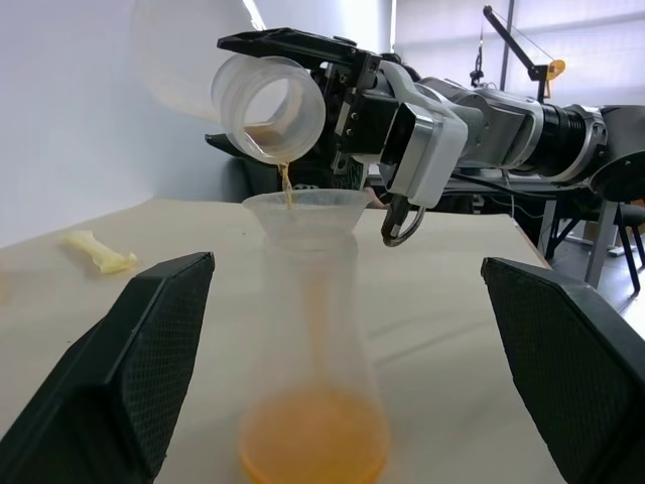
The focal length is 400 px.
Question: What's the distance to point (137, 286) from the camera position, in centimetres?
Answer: It's 7.3 centimetres away.

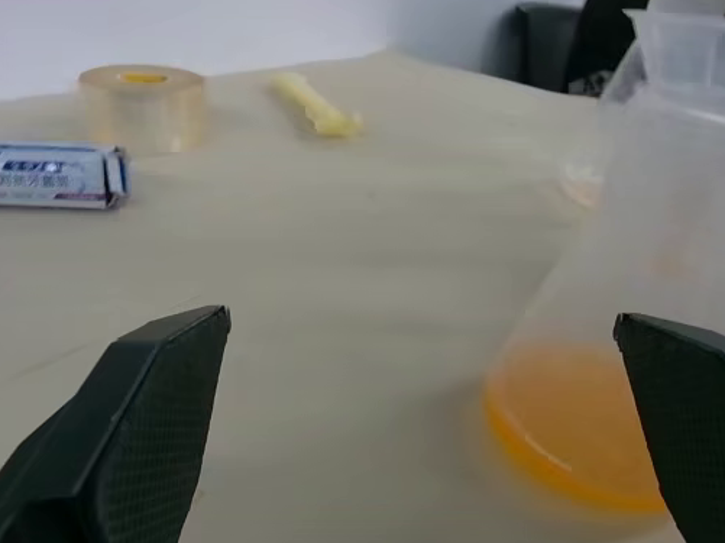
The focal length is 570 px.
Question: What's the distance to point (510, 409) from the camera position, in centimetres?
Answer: It's 21.2 centimetres away.

